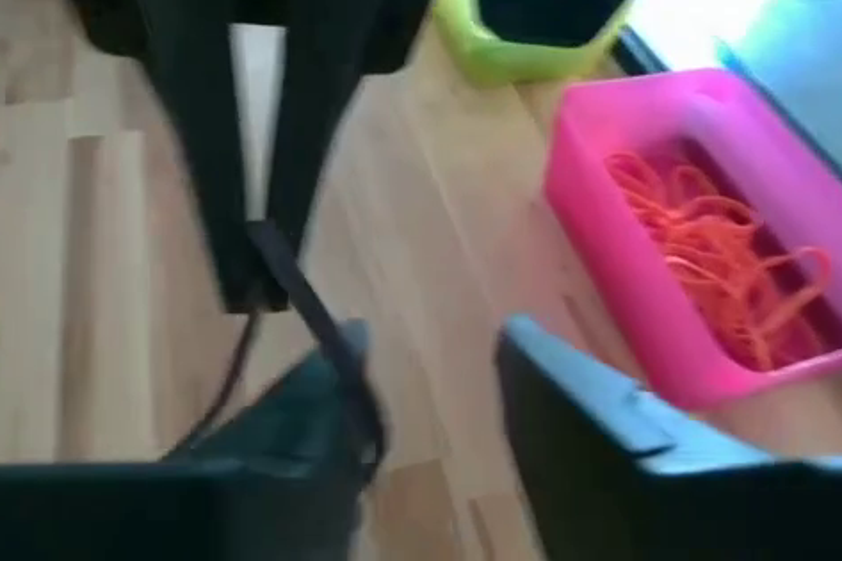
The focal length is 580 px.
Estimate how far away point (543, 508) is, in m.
0.085
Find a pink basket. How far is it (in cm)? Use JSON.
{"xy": [666, 114], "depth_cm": 37.3}
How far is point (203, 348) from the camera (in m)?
0.295
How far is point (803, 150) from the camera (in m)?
0.321
